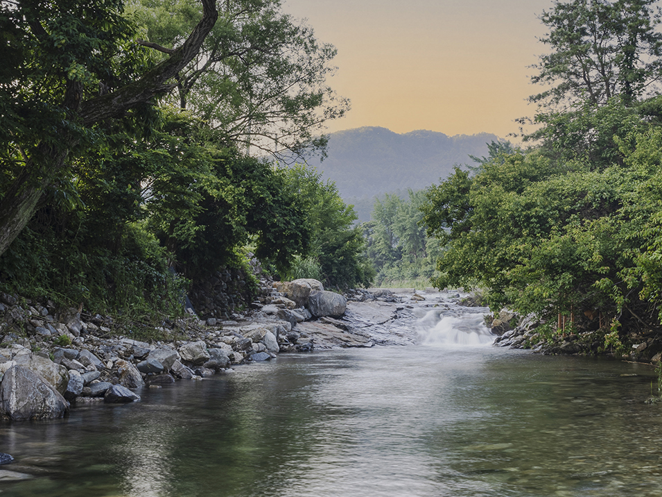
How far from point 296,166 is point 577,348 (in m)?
16.9

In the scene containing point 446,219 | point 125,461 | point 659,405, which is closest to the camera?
point 125,461

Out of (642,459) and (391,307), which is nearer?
(642,459)

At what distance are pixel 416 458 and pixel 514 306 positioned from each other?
50.2ft

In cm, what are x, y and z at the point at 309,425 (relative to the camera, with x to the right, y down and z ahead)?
(-26, 268, 1010)

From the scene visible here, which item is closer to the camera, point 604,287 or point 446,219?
point 604,287

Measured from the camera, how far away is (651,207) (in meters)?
17.1

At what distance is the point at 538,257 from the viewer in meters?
20.2

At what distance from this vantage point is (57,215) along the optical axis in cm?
1785

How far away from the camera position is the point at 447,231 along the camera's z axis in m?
27.0

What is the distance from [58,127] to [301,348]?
14403 millimetres

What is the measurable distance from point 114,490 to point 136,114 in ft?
28.7

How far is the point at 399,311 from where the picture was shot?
39487 millimetres

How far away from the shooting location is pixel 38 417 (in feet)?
34.7

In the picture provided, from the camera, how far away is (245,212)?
27299 mm

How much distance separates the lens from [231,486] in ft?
22.7

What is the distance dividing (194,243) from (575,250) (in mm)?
14535

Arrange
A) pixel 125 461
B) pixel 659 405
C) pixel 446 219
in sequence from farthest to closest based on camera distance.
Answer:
pixel 446 219 → pixel 659 405 → pixel 125 461

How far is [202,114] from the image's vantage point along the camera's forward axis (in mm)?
27184

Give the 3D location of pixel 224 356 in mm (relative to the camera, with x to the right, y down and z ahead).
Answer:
(-2746, 2938, 18551)

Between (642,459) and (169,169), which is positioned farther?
(169,169)

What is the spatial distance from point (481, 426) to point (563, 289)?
1173cm

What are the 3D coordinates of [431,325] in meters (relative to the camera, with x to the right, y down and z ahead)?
(5.32, 4.01, 33.52)
